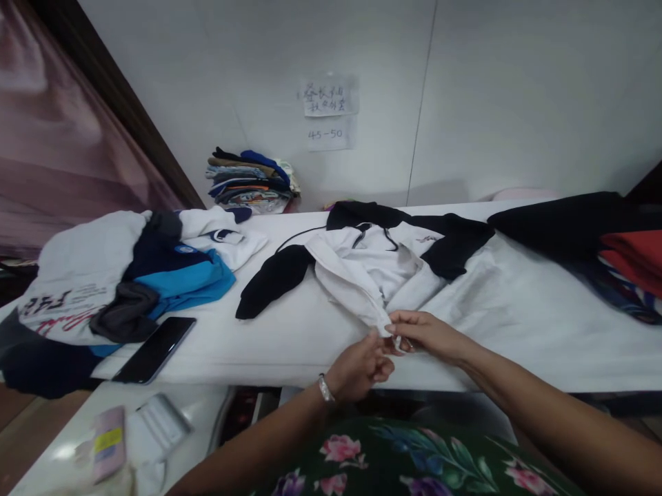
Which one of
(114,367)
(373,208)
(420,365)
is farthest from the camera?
(373,208)

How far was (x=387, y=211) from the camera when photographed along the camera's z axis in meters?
0.870

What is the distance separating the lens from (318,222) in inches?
35.42

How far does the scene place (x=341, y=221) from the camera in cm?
84.5

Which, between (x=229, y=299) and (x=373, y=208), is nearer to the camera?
(x=229, y=299)

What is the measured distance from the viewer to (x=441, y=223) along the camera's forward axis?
28.68 inches

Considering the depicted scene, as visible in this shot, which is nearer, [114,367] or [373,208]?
[114,367]

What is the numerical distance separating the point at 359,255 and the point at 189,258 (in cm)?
47.7

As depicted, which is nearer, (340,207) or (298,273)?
(298,273)

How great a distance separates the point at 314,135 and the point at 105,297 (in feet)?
4.435

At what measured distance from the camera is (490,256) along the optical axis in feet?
1.795

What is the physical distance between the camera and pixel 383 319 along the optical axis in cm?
34.5

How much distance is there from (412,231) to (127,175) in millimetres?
1868

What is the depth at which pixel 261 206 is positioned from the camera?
122.1 centimetres

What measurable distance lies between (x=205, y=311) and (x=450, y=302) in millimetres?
560

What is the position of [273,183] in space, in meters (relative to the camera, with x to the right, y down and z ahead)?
(-0.325, -0.480, 1.203)

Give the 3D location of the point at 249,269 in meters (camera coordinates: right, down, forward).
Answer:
(-0.249, 0.086, 0.647)

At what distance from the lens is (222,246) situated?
0.689 m

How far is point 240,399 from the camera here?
565 mm

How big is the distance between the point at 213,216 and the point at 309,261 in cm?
41.7

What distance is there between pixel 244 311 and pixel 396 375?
337 millimetres

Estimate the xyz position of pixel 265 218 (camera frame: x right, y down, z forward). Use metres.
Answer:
(-0.296, -0.177, 0.960)

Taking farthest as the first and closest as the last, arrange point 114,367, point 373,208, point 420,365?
point 373,208 > point 114,367 > point 420,365
